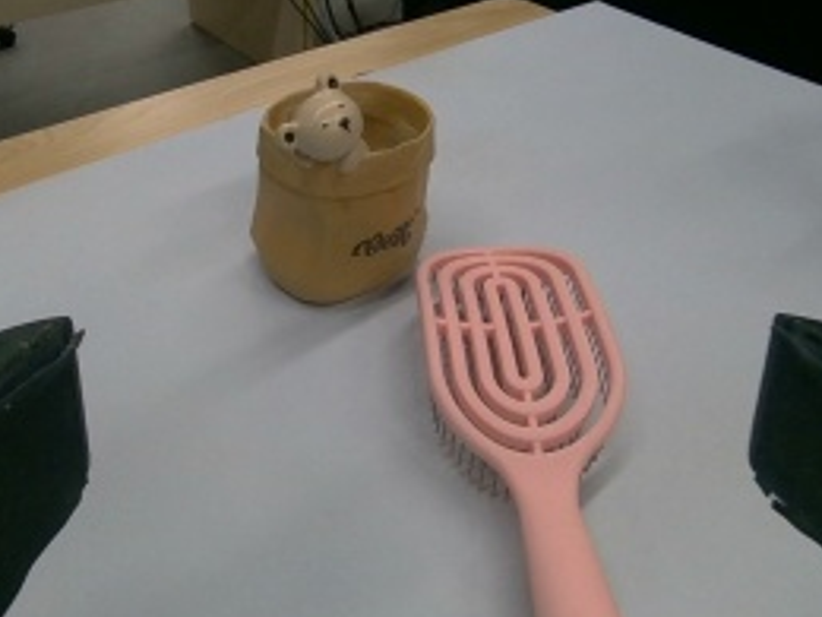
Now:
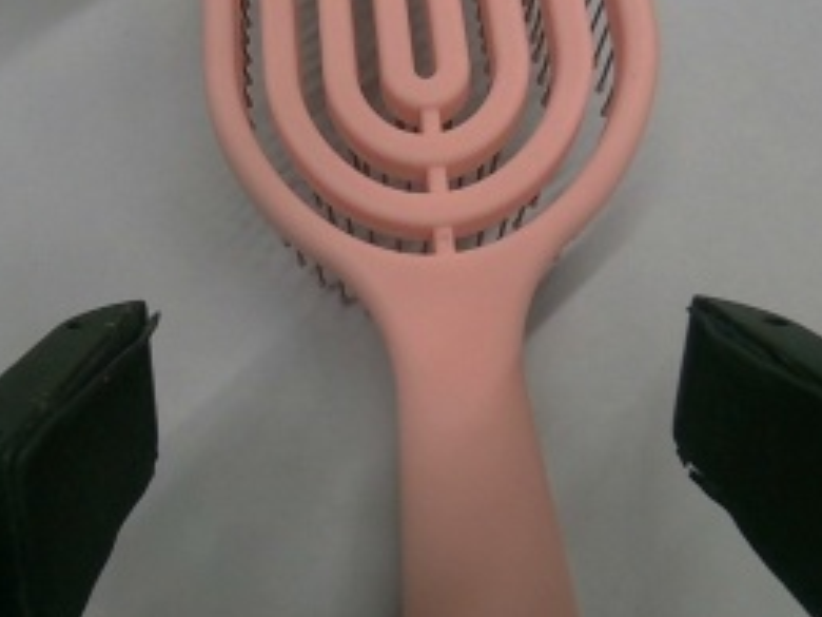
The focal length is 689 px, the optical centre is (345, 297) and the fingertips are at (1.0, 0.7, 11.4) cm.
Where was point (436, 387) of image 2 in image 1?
[541, 515]
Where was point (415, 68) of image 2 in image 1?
[519, 373]
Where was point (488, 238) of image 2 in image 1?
[557, 449]
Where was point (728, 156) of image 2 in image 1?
[671, 432]
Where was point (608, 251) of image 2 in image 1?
[615, 473]
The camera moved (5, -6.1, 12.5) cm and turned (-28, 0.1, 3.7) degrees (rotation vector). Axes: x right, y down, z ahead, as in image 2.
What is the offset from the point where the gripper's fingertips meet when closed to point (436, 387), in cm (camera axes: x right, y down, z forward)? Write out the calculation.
Same point in image 1: (541, 515)
Lens distortion: small
With the camera's turn undone = (541, 515) rotated by (28, -0.1, -3.7) degrees = (537, 157)
Disparity in y = 157 - 387 = -230 px
Pixels from centre = 157 - 297 = -140 px
Depth = (focal length * move down - pixels from centre * move ahead) / disparity = (689 * (-6.1) - (-140) * 12.5) / (-230) = (-4202.9 - (-1750)) / (-230) = -2452.9 / (-230) = 10.7 cm
Right of the camera = (x - centre x) * depth / focal length = (436 - 345) * 10.7 / 689 = 1.4 cm
Down from the camera = (y - centre y) * depth / focal length = (387 - 297) * 10.7 / 689 = 1.4 cm
From the fingertips = (right, down, depth) - fingertips = (1.4, 1.4, 10.7) - (1.0, 0.7, 11.4) = (0.4, 0.7, -0.7) cm
Between the fingers? yes
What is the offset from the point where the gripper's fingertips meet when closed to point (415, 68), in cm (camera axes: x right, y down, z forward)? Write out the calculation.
Same point in image 1: (519, 373)
Lens distortion: small
With the camera's turn undone = (519, 373) rotated by (28, -0.1, -3.7) degrees = (524, 10)
Disparity in x = 524 - 415 = 109 px
Pixels from centre = 524 - 345 = 179 px
Depth = (focal length * move right - pixels from centre * move ahead) / disparity = (689 * 5 - 179 * 12.5) / 109 = (3445 - 2237.5) / 109 = 1207.5 / 109 = 11.1 cm
Right of the camera = (x - centre x) * depth / focal length = (415 - 345) * 11.1 / 689 = 1.1 cm
Down from the camera = (y - centre y) * depth / focal length = (68 - 297) * 11.1 / 689 = -3.7 cm
From the fingertips = (right, down, depth) - fingertips = (1.1, -3.7, 11.1) - (1.0, 0.7, 11.4) = (0.1, -4.4, -0.3) cm
Between the fingers? no
